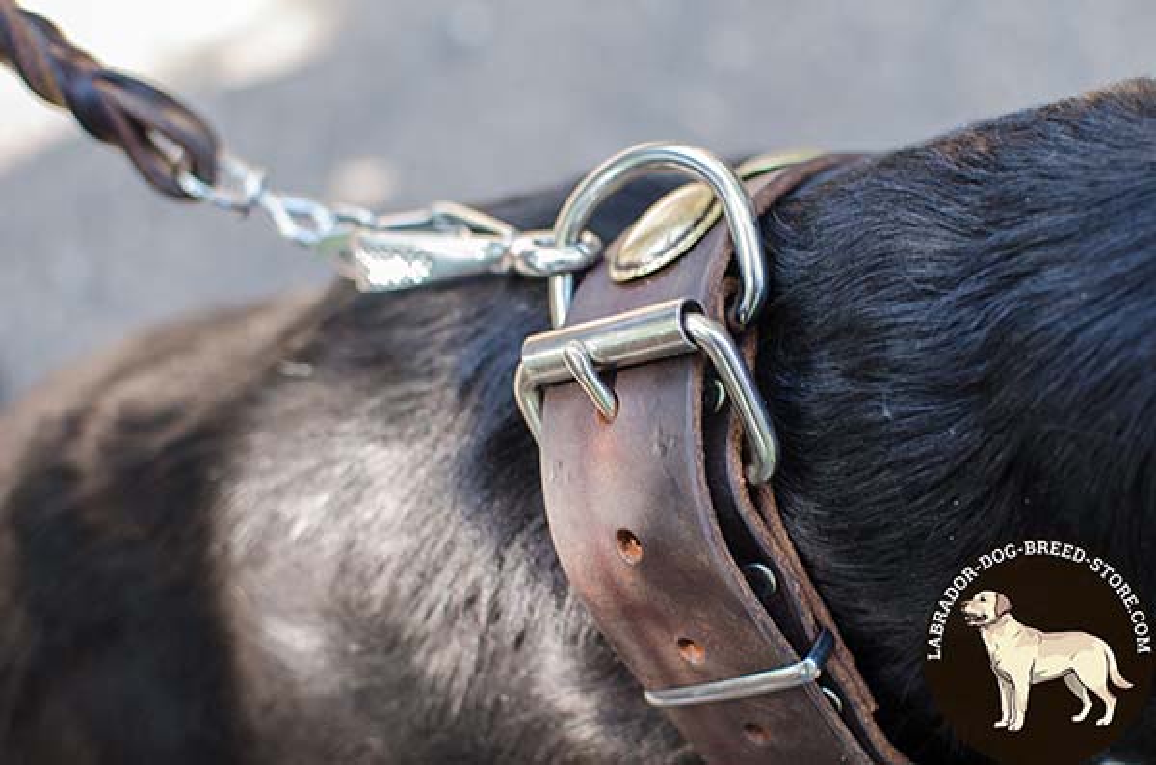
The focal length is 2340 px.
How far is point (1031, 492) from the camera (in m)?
0.53
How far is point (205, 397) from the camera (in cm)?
75.3
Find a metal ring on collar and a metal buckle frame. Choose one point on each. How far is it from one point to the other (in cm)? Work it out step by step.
Metal ring on collar: at (692, 168), depth ~ 56.6 cm
Metal buckle frame: at (642, 349), depth ~ 54.8 cm
Difference across the image ~ 4.6 cm
Depth difference = 56.6 - 54.8 = 1.8 cm
Distance = sqrt(difference across the image**2 + depth difference**2) = sqrt(4.6**2 + 1.8**2) = 4.9 cm
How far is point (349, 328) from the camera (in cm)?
70.1
